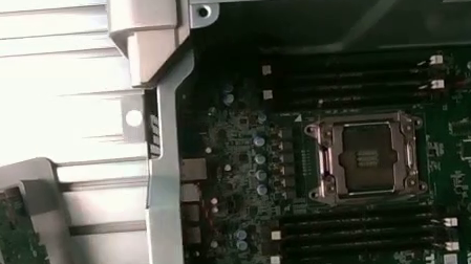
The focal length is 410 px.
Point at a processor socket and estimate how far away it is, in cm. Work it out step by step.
Pixel: (367, 161)
Edges: (318, 162), (415, 154)
Apparent span = √((415 − 318)² + (162 − 154)²) = 97 px
True span ≈ 8.4 cm
Distance = focal length × true span / apparent span = 410 × 8.4 / 97 = 35.5 cm
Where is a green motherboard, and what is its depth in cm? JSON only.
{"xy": [356, 184], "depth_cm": 35.2}
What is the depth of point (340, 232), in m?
0.353
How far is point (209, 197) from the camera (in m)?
0.353
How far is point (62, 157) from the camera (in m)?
0.371
